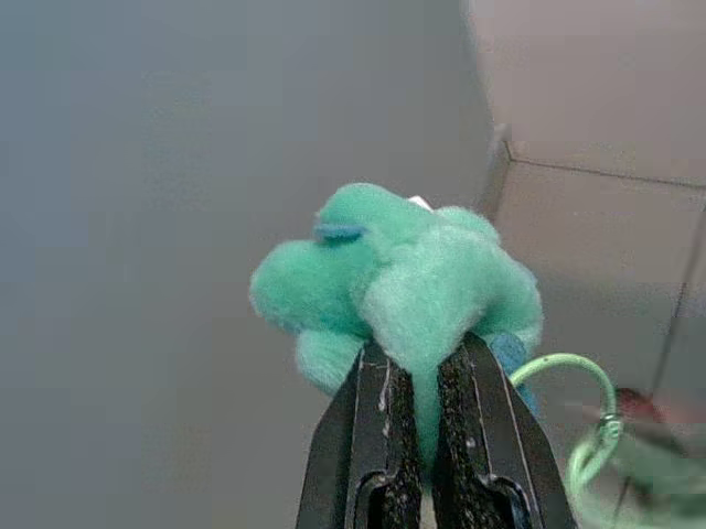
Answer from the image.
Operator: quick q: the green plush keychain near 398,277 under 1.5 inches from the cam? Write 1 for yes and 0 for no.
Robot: 0
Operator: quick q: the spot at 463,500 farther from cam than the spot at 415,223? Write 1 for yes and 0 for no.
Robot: 0
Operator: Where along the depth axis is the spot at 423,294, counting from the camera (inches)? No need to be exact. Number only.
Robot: 3
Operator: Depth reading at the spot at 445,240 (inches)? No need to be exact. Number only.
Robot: 4
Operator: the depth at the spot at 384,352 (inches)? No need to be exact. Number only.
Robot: 3
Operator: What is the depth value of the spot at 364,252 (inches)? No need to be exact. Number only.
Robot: 4
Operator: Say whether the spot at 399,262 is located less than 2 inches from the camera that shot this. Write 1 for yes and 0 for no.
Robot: 0
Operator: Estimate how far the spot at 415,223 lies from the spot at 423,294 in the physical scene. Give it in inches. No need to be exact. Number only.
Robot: 1
